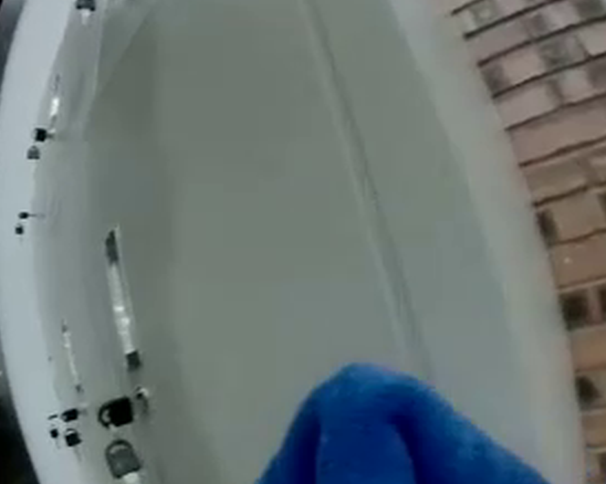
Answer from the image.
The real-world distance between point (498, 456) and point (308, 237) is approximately 0.093 metres.
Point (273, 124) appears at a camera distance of 0.138 metres.
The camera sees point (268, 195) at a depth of 0.136 metres.
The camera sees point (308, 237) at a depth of 0.120 metres.
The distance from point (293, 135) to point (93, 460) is 0.563 metres.
